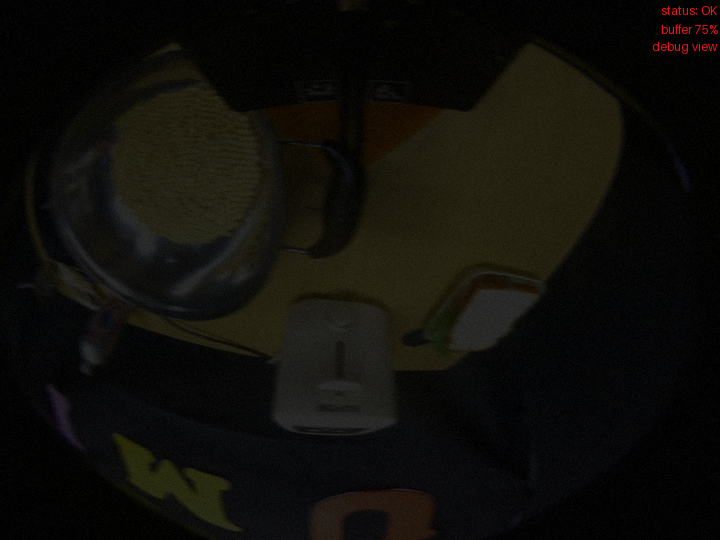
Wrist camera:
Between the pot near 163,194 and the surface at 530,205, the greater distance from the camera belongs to the surface at 530,205.
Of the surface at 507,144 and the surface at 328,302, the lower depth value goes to the surface at 507,144.
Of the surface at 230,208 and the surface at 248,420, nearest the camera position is the surface at 230,208.
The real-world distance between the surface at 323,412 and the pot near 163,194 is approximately 0.253 m.
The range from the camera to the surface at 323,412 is 0.161 m.
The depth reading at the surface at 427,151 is 0.149 m.
